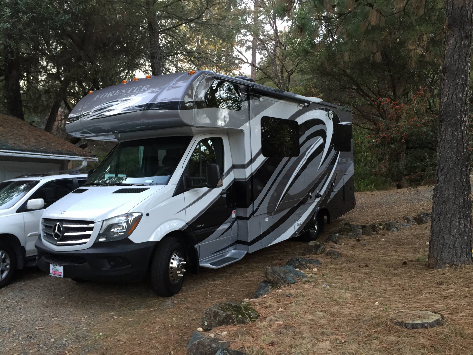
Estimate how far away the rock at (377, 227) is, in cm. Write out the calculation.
Endpoints: (369, 226), (383, 226)
True size ≈ 28.0 cm
Size in pixels = 383 − 369 = 14 px
Focal length ≈ 410 px
Distance from the camera = focal length × true size / size in pixels = 410 × 28.0 / 14 = 820.0 cm
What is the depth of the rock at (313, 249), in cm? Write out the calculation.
Endpoints: (303, 250), (326, 248)
True size ≈ 38.1 cm
Size in pixels = √((326 − 303)² + (250 − 248)²) = 23 px
Distance from the camera = focal length × true size / size in pixels = 410 × 38.1 / 23 = 679.2 cm
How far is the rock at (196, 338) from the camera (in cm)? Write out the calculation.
Endpoints: (186, 347), (203, 335)
True size ≈ 19.8 cm
Size in pixels = √((203 − 186)² + (347 − 335)²) = 21 px
Distance from the camera = focal length × true size / size in pixels = 410 × 19.8 / 21 = 386.6 cm
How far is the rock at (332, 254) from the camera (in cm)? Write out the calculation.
Endpoints: (326, 251), (339, 256)
True size ≈ 20.1 cm
Size in pixels = √((339 − 326)² + (256 − 251)²) = 14 px
Distance from the camera = focal length × true size / size in pixels = 410 × 20.1 / 14 = 588.6 cm
